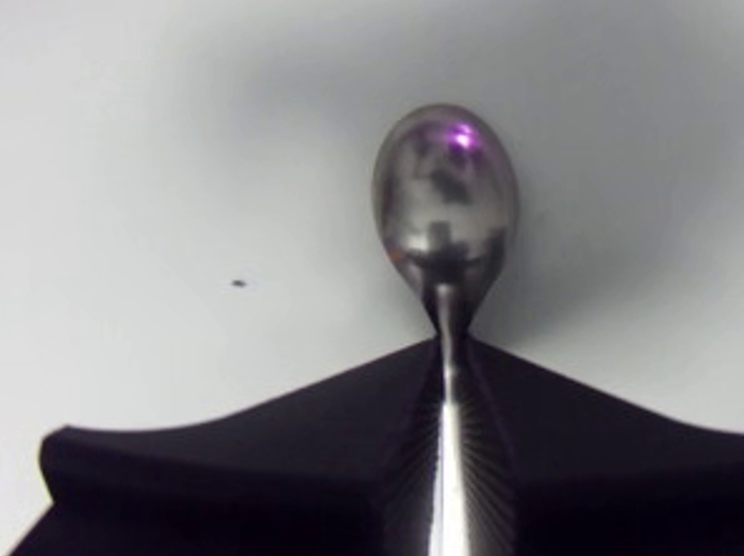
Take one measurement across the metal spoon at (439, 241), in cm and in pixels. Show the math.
Physical span ≈ 2.6 cm
Edge pixels: (395, 263), (517, 204)
Apparent span = sqrt((517 - 395)^2 + (263 - 204)^2) = 136 px
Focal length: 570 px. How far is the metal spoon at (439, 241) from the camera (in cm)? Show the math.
Distance = focal length * physical span / apparent span = 570 * 2.6 / 136 = 10.9 cm
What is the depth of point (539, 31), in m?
0.122
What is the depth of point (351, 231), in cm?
12.1
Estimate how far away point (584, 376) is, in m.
0.118
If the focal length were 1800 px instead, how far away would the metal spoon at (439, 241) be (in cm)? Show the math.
Distance = focal length * physical span / apparent span = 1800 * 2.6 / 136 = 34.4 cm
